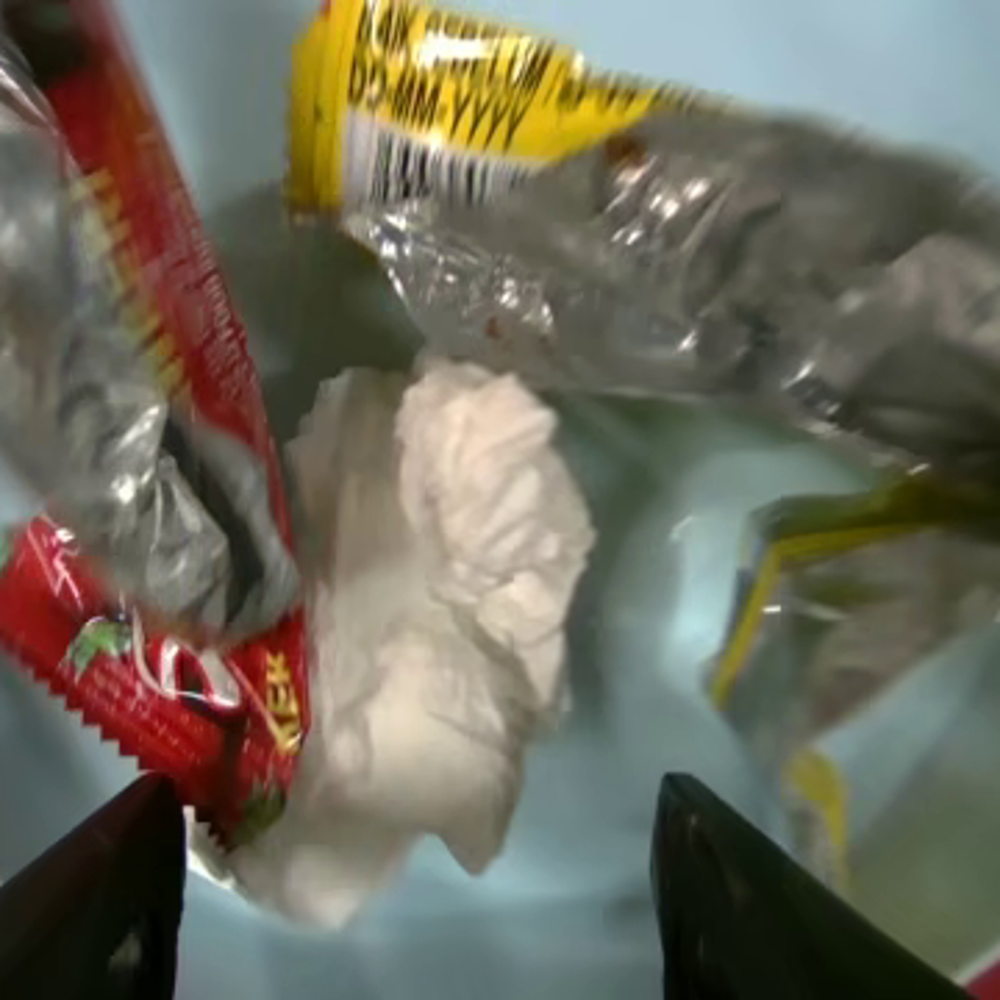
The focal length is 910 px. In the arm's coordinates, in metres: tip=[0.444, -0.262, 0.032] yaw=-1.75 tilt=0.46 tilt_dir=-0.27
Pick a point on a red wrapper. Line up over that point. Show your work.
Red wrapper: pixel (198, 709)
Going straight down, the gripper lands at: (417, 822)
Gap right in the image ≈ -0.022 m
Gap up in the image ≈ 0.013 m
Image right, in the arm's axes = (cos(yaw), sin(yaw)) = (cos(-1.75), sin(-1.75)) = (-0.178, -0.984)
Image up, in the arm's axes = (-sin(yaw), cos(yaw)) = (0.984, -0.178)
Move = gap right · image right + gap up · image up = -0.022 · (-0.178, -0.984) + 0.013 · (0.984, -0.178) = (0.017, 0.019) m
Goal = tip + move = (0.444, -0.262) + (0.017, 0.019) = (0.461, -0.243) m
Length of the move = √(0.017² + 0.019²) = 0.025 m
Lined up before moving (within 0.02 m)? 0.025 ≥ 0.02, so no
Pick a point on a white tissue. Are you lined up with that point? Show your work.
White tissue: pixel (445, 518)
Going straight down, the gripper lands at: (417, 822)
Gap right in the image ≈ 0.002 m
Gap up in the image ≈ 0.033 m
Image right, in the arm's axes = (cos(yaw), sin(yaw)) = (cos(-1.75), sin(-1.75)) = (-0.178, -0.984)
Image up, in the arm's axes = (-sin(yaw), cos(yaw)) = (0.984, -0.178)
Move = gap right · image right + gap up · image up = 0.002 · (-0.178, -0.984) + 0.033 · (0.984, -0.178) = (0.032, -0.008) m
Goal = tip + move = (0.444, -0.262) + (0.032, -0.008) = (0.476, -0.270) m
Length of the move = √(0.032² + (-0.008)²) = 0.033 m
Lined up (within 0.02 m)? 0.033 ≥ 0.02, so no
